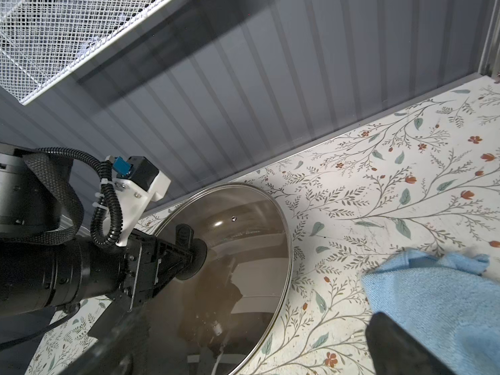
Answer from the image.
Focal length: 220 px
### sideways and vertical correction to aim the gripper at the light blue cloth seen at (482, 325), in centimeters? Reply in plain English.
Move the gripper 20cm right and 10cm down.

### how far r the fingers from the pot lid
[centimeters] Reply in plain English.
36cm away.

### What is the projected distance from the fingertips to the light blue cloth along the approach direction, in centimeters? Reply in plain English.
Roughly 7cm ahead of the tips.

